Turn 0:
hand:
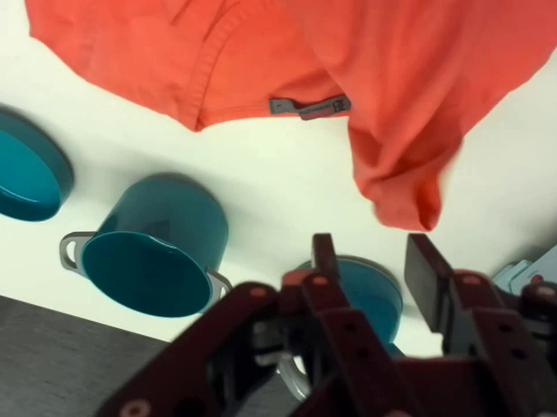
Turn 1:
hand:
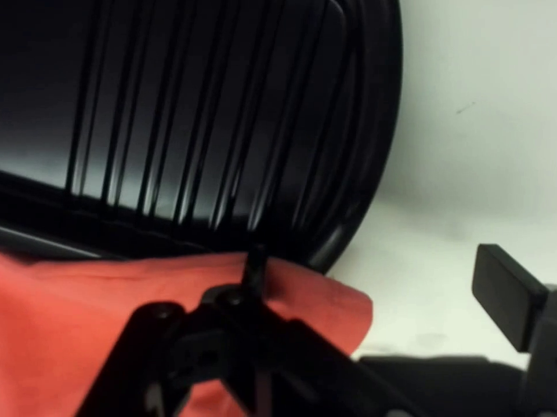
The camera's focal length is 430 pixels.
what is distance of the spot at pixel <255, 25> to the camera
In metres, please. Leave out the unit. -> 0.177
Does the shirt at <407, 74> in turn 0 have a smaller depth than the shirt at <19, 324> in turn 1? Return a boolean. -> False
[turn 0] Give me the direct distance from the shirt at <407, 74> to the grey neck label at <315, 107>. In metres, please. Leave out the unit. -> 0.082
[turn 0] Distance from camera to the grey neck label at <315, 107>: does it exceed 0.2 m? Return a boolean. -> True
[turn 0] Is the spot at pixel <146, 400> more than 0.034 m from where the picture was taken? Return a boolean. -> True
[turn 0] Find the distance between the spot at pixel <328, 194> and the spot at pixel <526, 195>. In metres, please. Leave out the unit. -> 0.161
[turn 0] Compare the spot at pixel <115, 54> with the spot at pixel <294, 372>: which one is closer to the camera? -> spot at pixel <115, 54>
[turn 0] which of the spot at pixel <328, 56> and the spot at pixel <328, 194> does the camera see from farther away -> spot at pixel <328, 194>
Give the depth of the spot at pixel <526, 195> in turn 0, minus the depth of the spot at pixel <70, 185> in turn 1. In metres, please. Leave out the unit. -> 0.140
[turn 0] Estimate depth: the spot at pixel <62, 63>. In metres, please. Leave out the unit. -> 0.331
